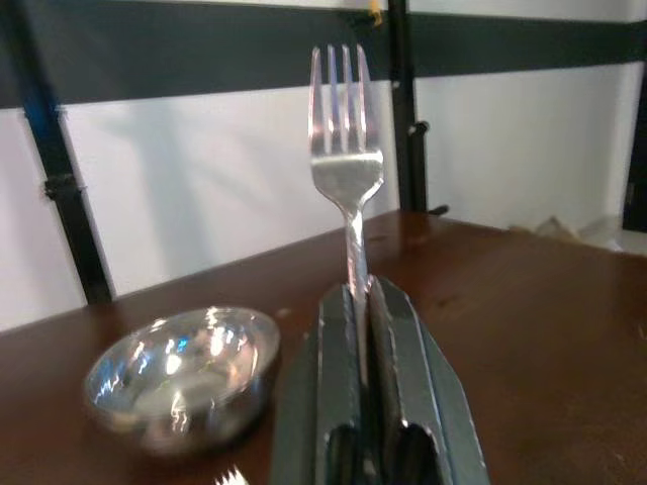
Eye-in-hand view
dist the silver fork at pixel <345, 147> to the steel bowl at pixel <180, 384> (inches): 12.0
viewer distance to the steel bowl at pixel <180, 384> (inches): 14.2
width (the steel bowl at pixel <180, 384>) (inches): 5.6
